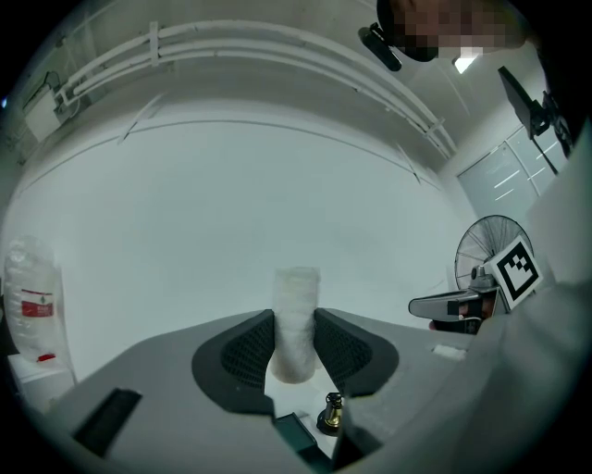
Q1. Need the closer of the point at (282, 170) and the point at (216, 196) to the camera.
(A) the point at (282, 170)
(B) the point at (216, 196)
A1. (B)

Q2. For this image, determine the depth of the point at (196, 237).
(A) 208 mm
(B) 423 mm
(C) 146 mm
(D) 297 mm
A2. (B)

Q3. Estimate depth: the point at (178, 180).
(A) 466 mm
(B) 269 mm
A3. (A)

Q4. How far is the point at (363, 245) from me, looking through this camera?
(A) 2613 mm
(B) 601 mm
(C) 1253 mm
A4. (B)

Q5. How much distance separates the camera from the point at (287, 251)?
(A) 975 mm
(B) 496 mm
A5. (B)

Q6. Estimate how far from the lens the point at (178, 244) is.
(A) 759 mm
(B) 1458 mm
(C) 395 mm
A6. (C)

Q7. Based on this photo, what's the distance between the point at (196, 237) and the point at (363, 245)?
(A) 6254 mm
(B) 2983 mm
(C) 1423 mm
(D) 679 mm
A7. (D)

